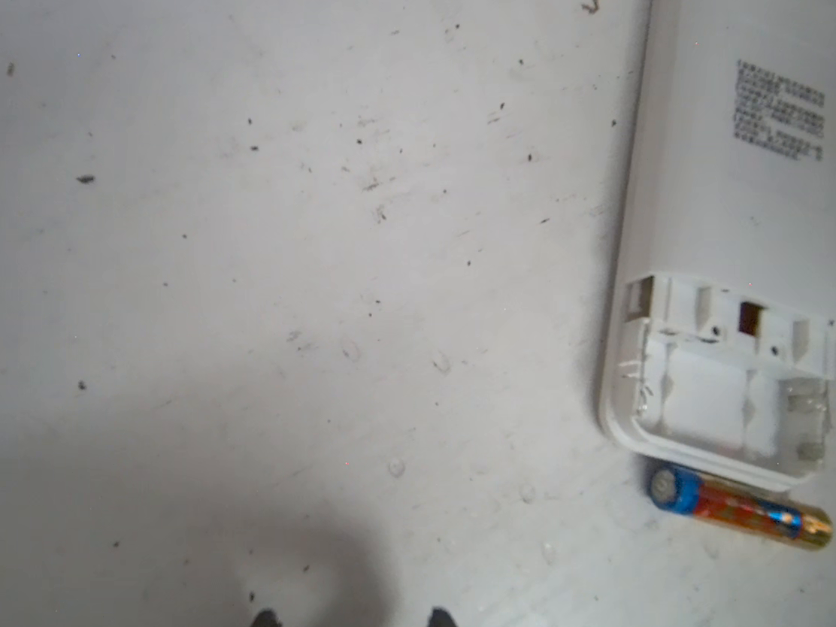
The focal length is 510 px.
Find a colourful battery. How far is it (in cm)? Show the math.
Pixel: (743, 510)
Edges: (648, 481), (832, 532)
Size in the image = √((832 − 648)² + (532 − 481)²) = 191 px
True size ≈ 4.5 cm
Depth = focal length × true size / size in the image = 510 × 4.5 / 191 = 12.0 cm
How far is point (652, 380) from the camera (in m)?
0.115
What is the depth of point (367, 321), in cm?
11.1
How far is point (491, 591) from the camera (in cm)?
10.8
